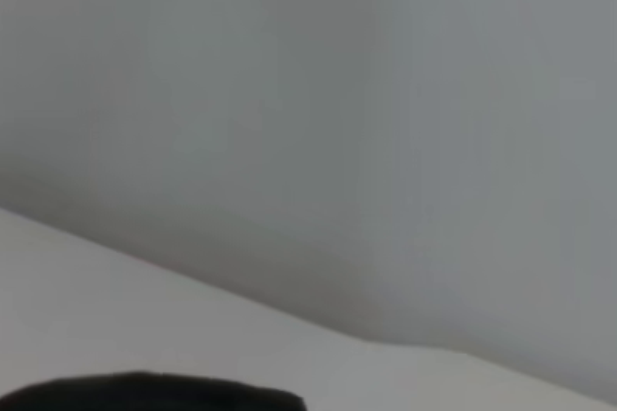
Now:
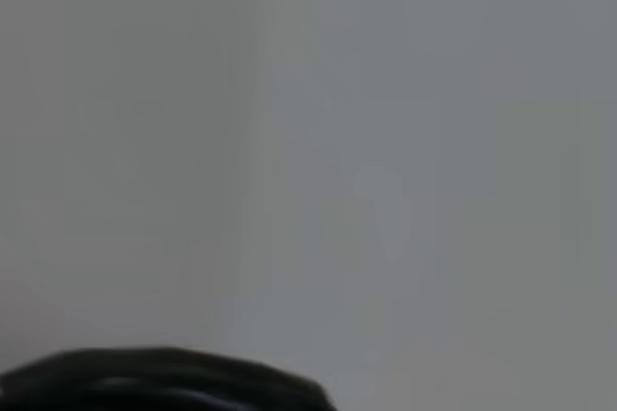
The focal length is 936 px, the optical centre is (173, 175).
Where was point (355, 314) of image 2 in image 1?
[512, 190]
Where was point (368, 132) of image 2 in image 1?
[531, 0]
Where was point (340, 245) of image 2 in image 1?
[496, 121]
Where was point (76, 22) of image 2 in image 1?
out of view
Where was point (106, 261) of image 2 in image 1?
[245, 137]
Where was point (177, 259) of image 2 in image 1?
[319, 136]
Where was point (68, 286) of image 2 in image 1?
[209, 161]
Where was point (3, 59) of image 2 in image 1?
out of view
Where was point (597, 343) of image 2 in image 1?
out of view
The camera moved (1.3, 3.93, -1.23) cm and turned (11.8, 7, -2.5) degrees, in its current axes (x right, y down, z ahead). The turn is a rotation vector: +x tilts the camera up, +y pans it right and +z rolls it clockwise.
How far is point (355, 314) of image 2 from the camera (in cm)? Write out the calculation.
Same point in image 1: (512, 190)
Lens distortion: small
Without the rotation = (512, 190) rotated by (-11.8, -7, 2.5) degrees = (389, 395)
Shift in y = 395 - 314 = 81 px
Pixels from centre = 395 - 175 = 220 px
Depth = (focal length * move down - pixels from centre * move ahead) / shift = (936 * 3.93 - 220 * (-1.23)) / 81 = (3678.48 - (-270.6)) / 81 = 3949.08 / 81 = 48.8 cm
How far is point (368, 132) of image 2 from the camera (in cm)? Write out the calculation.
Same point in image 1: (531, 0)
Lens distortion: small
Without the rotation = (531, 0) rotated by (-11.8, -7, 2.5) degrees = (403, 210)
Shift in y = 210 - 132 = 78 px
Pixels from centre = 210 - 175 = 35 px
Depth = (focal length * move down - pixels from centre * move ahead) / shift = (936 * 3.93 - 35 * (-1.23)) / 78 = (3678.48 - (-43.05)) / 78 = 3721.53 / 78 = 47.7 cm
